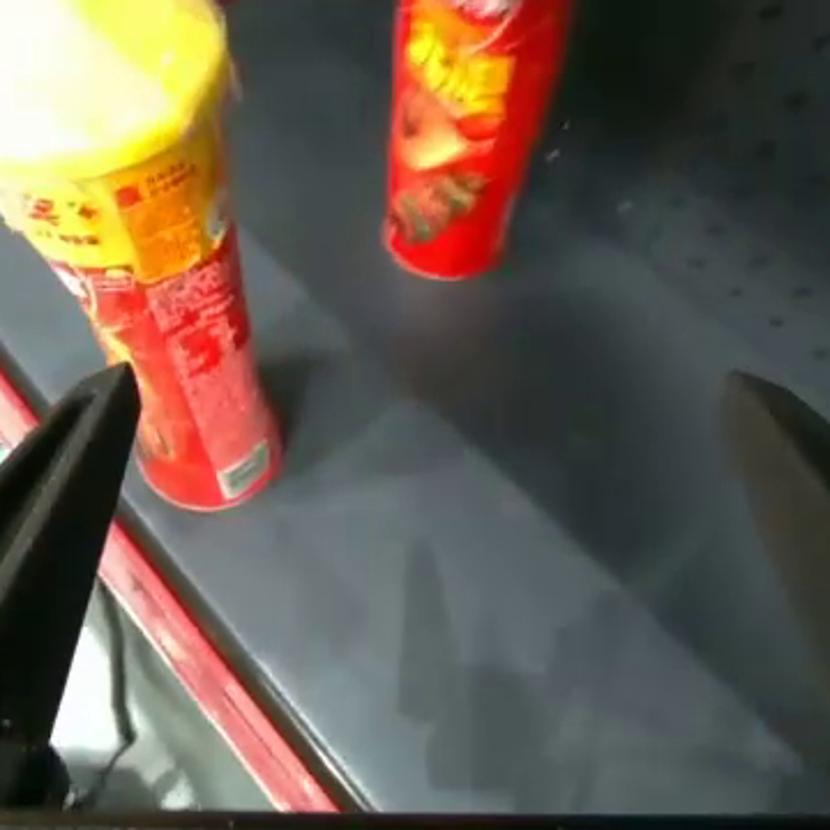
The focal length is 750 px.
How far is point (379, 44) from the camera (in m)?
0.477
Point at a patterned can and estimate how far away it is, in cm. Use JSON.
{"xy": [478, 47], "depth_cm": 29.4}
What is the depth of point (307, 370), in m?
0.399
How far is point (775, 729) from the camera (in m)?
0.311
